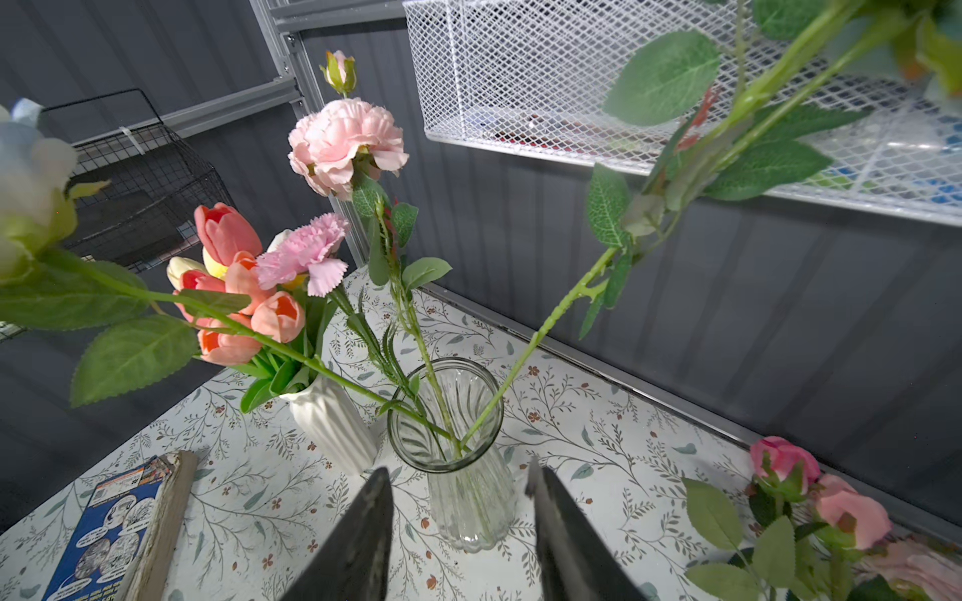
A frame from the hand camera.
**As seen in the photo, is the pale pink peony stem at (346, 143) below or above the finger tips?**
Above.

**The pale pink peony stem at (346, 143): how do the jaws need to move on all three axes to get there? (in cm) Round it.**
Left 9 centimeters; up 7 centimeters; forward 21 centimeters.

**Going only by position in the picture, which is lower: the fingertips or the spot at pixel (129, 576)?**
The spot at pixel (129, 576).

